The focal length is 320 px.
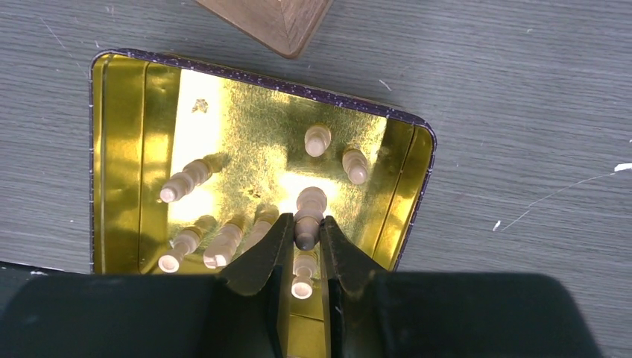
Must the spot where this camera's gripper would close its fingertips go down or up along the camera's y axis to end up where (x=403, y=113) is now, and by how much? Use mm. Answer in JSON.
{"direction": "up", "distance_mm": 51}

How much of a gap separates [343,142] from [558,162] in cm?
13.9

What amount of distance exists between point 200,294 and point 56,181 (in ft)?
0.856

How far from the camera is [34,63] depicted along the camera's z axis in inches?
8.02

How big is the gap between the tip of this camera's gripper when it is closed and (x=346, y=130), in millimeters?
76

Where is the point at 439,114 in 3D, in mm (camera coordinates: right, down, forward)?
(79, -43, 200)

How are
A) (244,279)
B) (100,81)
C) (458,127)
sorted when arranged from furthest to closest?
(458,127) > (100,81) > (244,279)

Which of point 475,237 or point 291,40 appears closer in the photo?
point 291,40

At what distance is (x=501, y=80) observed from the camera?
191 mm

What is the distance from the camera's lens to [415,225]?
226 millimetres

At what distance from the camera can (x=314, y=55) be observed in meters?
0.193

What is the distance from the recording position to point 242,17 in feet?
0.543

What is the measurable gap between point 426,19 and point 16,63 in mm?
255

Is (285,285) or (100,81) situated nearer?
(285,285)

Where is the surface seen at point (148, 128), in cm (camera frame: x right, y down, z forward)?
(-10.6, -3.5, 20.9)

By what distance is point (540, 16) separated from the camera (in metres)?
0.178

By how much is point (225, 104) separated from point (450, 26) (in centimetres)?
14.1

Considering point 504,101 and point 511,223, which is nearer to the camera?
point 504,101

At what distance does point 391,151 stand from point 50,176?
0.789 feet

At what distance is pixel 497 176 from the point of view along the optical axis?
0.210 metres

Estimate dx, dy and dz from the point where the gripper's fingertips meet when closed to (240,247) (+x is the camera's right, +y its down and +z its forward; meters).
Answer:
(-0.049, 0.028, 0.082)

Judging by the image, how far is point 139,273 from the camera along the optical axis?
24.7cm

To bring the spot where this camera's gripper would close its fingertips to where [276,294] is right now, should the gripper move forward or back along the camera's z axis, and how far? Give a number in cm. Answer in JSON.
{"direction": "back", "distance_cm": 7.7}

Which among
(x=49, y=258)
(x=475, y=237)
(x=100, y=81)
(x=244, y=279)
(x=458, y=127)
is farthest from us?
(x=49, y=258)

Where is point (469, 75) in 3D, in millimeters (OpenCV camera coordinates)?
(94, -64, 191)

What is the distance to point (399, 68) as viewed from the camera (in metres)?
0.192
